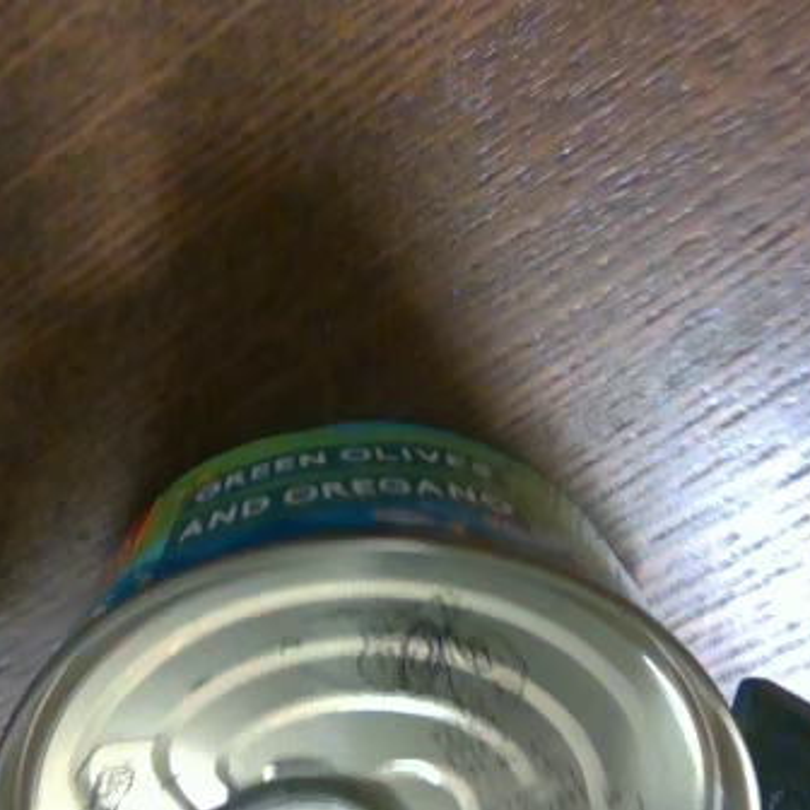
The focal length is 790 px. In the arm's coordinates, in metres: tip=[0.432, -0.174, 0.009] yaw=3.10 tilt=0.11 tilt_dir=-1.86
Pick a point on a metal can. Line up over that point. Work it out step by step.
Metal can: at (394, 637)
Going straight down, the gripper lands at: (328, 718)
Error right in the image ≈ 0.005 m
Error up in the image ≈ 0.023 m
Image right, in the arm's axes = (cos(yaw), sin(yaw)) = (cos(3.10), sin(3.10)) = (-0.999, 0.042)
Image up, in the arm's axes = (-sin(yaw), cos(yaw)) = (-0.042, -0.999)
Move = error right · image right + error up · image up = 0.005 · (-0.999, 0.042) + 0.023 · (-0.042, -0.999) = (-0.006, -0.023) m
Goal = tip + move = (0.432, -0.174) + (-0.006, -0.023) = (0.426, -0.197) m
Length of the move = √((-0.006)² + (-0.023)²) = 0.024 m
Lined up already (within 0.02 m)? 0.024 ≥ 0.02, so no
